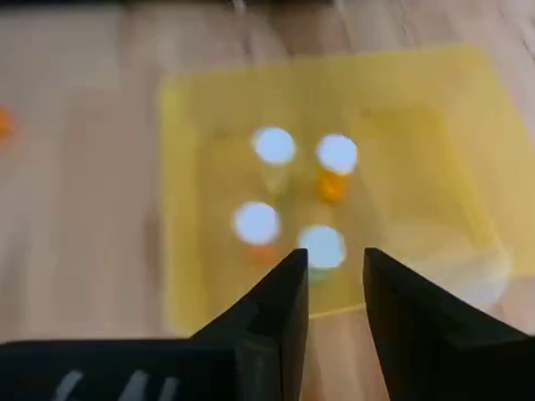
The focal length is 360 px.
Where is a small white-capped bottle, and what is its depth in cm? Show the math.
Position in the image: (322, 247)
Edges: (314, 225), (331, 270)
Size in pixels = √((331 − 314)² + (270 − 225)²) = 48 px
Actual size ≈ 2.9 cm
Distance = focal length × actual size / size in pixels = 360 × 2.9 / 48 = 21.8 cm
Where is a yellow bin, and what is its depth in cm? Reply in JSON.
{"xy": [390, 167], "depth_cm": 31.0}
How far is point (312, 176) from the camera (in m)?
0.302
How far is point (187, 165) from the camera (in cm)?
28.7
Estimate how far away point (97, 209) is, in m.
0.281
